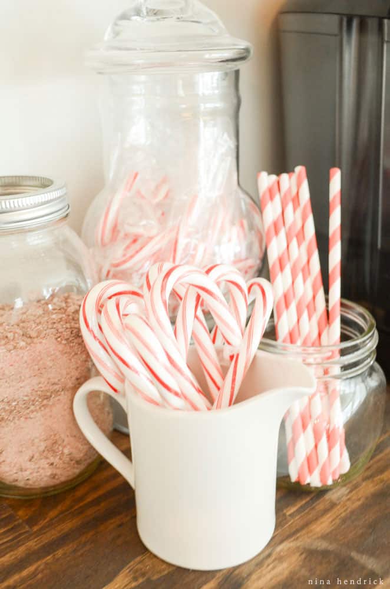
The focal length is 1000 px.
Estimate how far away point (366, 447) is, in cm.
61.9
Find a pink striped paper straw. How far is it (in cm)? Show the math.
Position in the image: (321, 321)
Edge pixels: (302, 165), (326, 483)
Apparent size = √((326 - 302)² + (483 - 165)²) = 319 px
True size ≈ 19.3 cm
Depth = focal length · true size / apparent size = 1000 · 19.3 / 319 = 60.5 cm
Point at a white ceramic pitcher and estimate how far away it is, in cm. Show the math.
Position in the image: (204, 465)
Edge pixels: (144, 542), (287, 360)
Apparent size = √((287 - 144)² + (542 - 360)²) = 231 px
True size ≈ 12.5 cm
Depth = focal length · true size / apparent size = 1000 · 12.5 / 231 = 54.1 cm
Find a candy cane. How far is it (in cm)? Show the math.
Position in the image: (162, 320)
Edge pixels: (171, 264), (206, 400)
Apparent size = √((206 - 171)² + (400 - 264)²) = 140 px
True size ≈ 7.6 cm
Depth = focal length · true size / apparent size = 1000 · 7.6 / 140 = 54.3 cm
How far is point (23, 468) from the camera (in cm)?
58.8
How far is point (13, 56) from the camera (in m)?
0.627
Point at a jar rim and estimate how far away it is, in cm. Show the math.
Position in the image: (339, 353)
Edge pixels: (261, 349), (377, 336)
Apparent size = √((377 - 261)² + (349 - 336)²) = 117 px
True size ≈ 7.0 cm
Depth = focal length · true size / apparent size = 1000 · 7.0 / 117 = 59.8 cm
